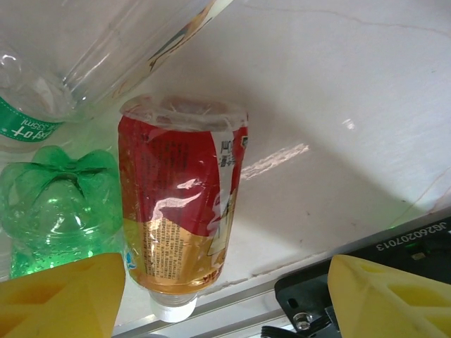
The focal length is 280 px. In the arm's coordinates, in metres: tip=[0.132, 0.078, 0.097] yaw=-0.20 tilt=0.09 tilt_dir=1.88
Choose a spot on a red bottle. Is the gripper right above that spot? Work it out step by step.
Red bottle: at (180, 204)
Where the gripper would land: (231, 211)
Offset right in the image: about -0.022 m
Offset up in the image: about 0.009 m
Image right, in the arm's axes = (cos(yaw), sin(yaw)) = (cos(-0.20), sin(-0.20)) = (0.980, -0.199)
Image up, in the arm's axes = (-sin(yaw), cos(yaw)) = (0.199, 0.980)
Move = offset right * image right + offset up * image up = -0.022 * (0.980, -0.199) + 0.009 * (0.199, 0.980) = (-0.020, 0.013) m
Goal = tip + move = (0.132, 0.078) + (-0.020, 0.013) = (0.112, 0.091) m
Distance to move = sqrt((-0.020)^2 + 0.013^2) = 0.024 m
Lined up (within 0.02 m)? 0.024 >= 0.02, so no
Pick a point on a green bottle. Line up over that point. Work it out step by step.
Green bottle: at (60, 193)
Where the gripper would land: (231, 211)
Offset right in the image: about -0.082 m
Offset up in the image: about 0.006 m
Image right, in the arm's axes = (cos(yaw), sin(yaw)) = (cos(-0.20), sin(-0.20)) = (0.980, -0.199)
Image up, in the arm's axes = (-sin(yaw), cos(yaw)) = (0.199, 0.980)
Move = offset right * image right + offset up * image up = -0.082 * (0.980, -0.199) + 0.006 * (0.199, 0.980) = (-0.079, 0.022) m
Goal = tip + move = (0.132, 0.078) + (-0.079, 0.022) = (0.053, 0.100) m
Distance to move = sqrt((-0.079)^2 + 0.022^2) = 0.082 m
Already lined up (within 0.02 m)? 0.082 >= 0.02, so no
